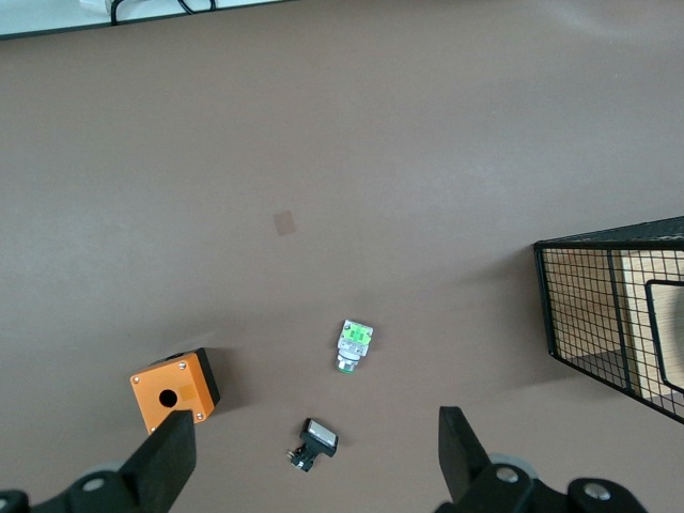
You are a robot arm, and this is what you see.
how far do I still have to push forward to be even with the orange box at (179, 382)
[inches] 12.3 inches
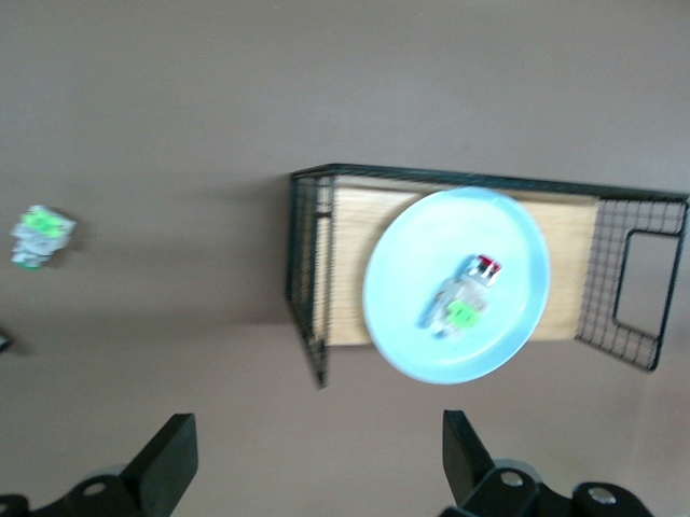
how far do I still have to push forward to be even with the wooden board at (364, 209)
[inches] 8.2 inches
